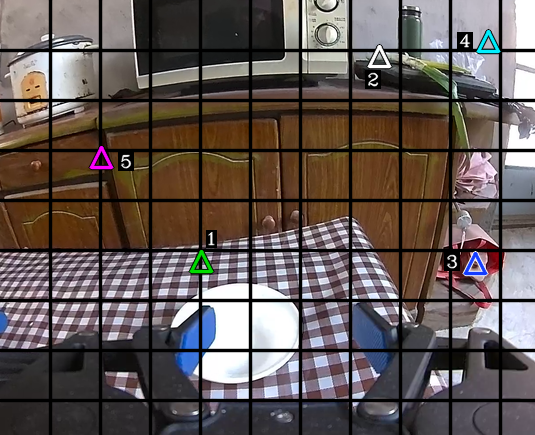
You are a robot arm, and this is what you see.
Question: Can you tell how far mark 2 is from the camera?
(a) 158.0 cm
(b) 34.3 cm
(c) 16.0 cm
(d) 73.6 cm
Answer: (d) 73.6 cm

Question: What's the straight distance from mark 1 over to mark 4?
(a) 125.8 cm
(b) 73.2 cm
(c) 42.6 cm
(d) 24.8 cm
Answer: (a) 125.8 cm

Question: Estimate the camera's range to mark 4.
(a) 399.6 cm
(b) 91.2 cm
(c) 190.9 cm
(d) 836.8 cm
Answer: (b) 91.2 cm

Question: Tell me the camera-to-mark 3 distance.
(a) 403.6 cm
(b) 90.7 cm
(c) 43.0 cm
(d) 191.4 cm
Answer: (b) 90.7 cm

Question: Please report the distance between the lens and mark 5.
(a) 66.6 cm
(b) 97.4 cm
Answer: (a) 66.6 cm

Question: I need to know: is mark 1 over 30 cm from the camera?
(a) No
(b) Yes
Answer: (b) Yes

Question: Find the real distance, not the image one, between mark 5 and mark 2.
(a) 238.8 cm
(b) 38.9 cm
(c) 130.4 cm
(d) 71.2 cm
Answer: (d) 71.2 cm

